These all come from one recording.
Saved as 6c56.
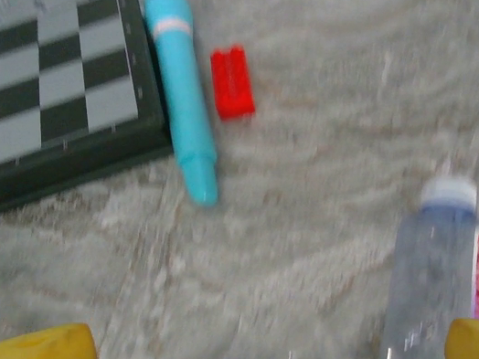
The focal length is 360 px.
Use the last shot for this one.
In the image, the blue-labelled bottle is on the right.
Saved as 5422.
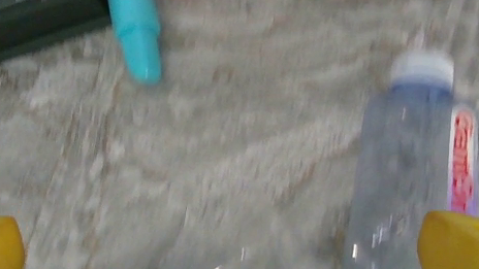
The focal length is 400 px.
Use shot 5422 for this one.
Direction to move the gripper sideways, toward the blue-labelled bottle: right.
